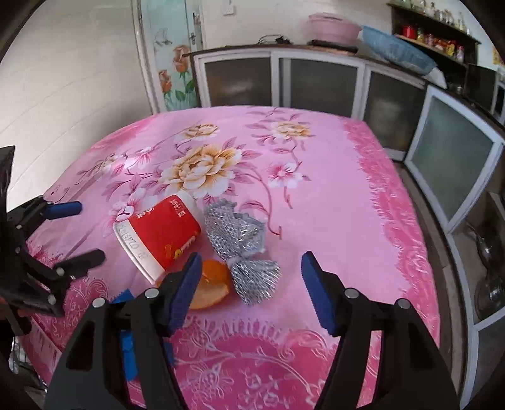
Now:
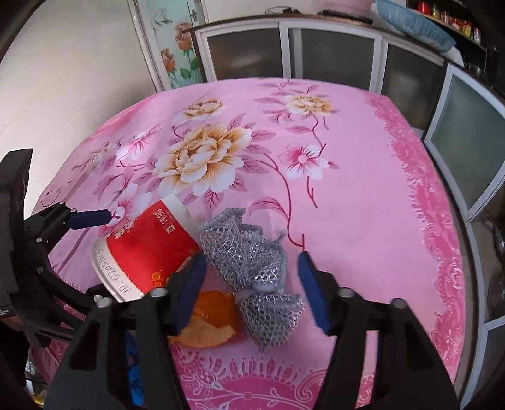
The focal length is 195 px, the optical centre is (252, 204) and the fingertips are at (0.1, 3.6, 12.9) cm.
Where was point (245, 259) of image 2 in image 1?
[237, 234]
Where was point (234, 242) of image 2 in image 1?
[228, 223]
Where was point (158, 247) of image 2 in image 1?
[171, 226]
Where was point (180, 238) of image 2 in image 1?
[188, 221]
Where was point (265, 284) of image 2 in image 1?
[250, 251]
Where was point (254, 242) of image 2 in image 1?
[243, 220]
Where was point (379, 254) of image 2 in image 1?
[342, 241]
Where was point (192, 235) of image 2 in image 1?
[197, 220]
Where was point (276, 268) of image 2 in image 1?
[258, 239]
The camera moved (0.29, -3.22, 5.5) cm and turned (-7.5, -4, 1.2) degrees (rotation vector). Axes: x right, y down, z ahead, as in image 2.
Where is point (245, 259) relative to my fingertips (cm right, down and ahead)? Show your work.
Same point in image 1: (237, 234)
Lens distortion: small
Without the rotation = (237, 234) rotated by (7.5, 4, -1.2) degrees = (251, 208)
Parallax in y = 208 - 259 = -51 px
Pixels from centre = 208 - 204 = 4 px
Depth = (focal length * move down - pixels from centre * move ahead) / parallax = (195 * (-3.22) - 4 * 5.5) / (-51) = (-627.9 - 22) / (-51) = -649.9 / (-51) = 12.7 cm
Right of the camera = (x - centre x) * depth / focal length = (245 - 252) * 12.7 / 195 = -0.5 cm
Down from the camera = (y - centre y) * depth / focal length = (259 - 204) * 12.7 / 195 = 3.6 cm
Offset = (right, down, depth) - fingertips = (-0.5, 3.6, 12.7) - (0.1, 3.6, 12.9) = (-0.6, 0.0, -0.2) cm
Between the fingers? yes
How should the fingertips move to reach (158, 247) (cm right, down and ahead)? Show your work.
Same point in image 1: (171, 226)
Lens distortion: large, but it has little effect on this depth
Without the rotation = (171, 226) rotated by (7.5, 4, -1.2) degrees = (187, 202)
Parallax in y = 202 - 247 = -45 px
Pixels from centre = 202 - 204 = -2 px
Depth = (focal length * move down - pixels from centre * move ahead) / parallax = (195 * (-3.22) - (-2) * 5.5) / (-45) = (-627.9 - (-11)) / (-45) = -616.9 / (-45) = 13.7 cm
Right of the camera ≈ -7.3 cm
Down from the camera ≈ 3.3 cm
Offset = (right, down, depth) - fingertips = (-7.3, 3.3, 13.7) - (0.1, 3.6, 12.9) = (-7.4, -0.3, 0.8) cm
Between the fingers? no
